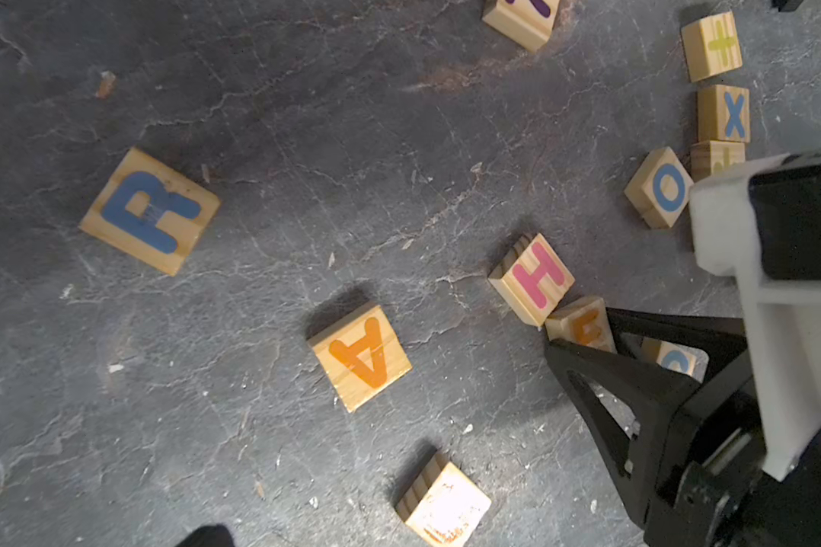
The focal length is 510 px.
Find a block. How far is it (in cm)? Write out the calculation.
Pixel: (149, 215)
Endpoints: (126, 252), (175, 172)
Apparent size = √((175 − 126)² + (252 − 172)²) = 94 px
Physical size ≈ 2.9 cm
Distance = focal length × physical size / apparent size = 510 × 2.9 / 94 = 15.7 cm
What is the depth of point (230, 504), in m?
0.191
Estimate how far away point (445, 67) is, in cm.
22.9
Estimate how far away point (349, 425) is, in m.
0.212
